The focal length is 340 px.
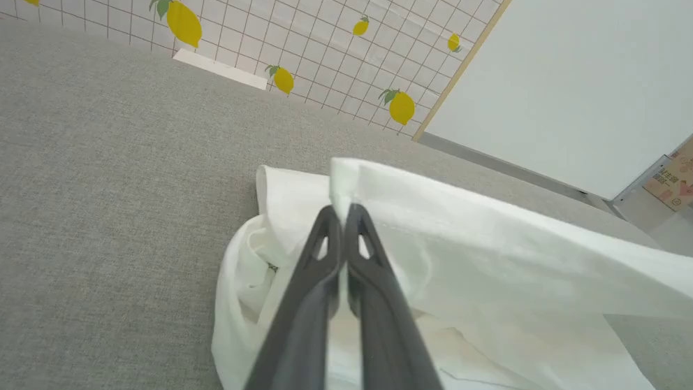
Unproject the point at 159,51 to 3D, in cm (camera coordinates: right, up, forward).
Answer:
(-46.5, 35.9, 82.5)

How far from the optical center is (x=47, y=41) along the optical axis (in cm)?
30.3

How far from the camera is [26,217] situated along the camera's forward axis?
0.594 ft

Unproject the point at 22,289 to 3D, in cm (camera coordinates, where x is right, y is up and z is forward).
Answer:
(-16.0, -4.7, 15.8)

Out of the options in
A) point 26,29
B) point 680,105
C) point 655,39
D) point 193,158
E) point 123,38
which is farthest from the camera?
point 680,105

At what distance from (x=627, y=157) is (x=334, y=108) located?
1.306 m

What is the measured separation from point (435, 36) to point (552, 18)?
1.488 ft

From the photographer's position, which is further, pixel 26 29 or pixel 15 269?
pixel 26 29

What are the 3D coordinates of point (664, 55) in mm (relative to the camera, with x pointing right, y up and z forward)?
(1074, 472, 1144)

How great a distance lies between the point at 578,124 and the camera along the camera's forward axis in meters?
1.316

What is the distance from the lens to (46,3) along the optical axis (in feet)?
2.389

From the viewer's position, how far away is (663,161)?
1427 mm

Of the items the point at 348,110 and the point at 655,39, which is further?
the point at 655,39

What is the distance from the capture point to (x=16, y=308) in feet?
0.497

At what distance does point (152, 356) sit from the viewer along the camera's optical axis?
0.534 feet

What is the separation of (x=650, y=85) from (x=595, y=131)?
0.741 ft

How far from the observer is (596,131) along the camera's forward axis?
1.342m

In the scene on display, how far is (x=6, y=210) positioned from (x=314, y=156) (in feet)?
0.749

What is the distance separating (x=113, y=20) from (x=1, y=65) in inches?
25.95

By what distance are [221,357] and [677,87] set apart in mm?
1725

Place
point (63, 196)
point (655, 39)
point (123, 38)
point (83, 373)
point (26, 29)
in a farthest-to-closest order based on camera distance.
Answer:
point (655, 39), point (123, 38), point (26, 29), point (63, 196), point (83, 373)

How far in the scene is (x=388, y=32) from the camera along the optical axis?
2.784ft

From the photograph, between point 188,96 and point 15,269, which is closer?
point 15,269
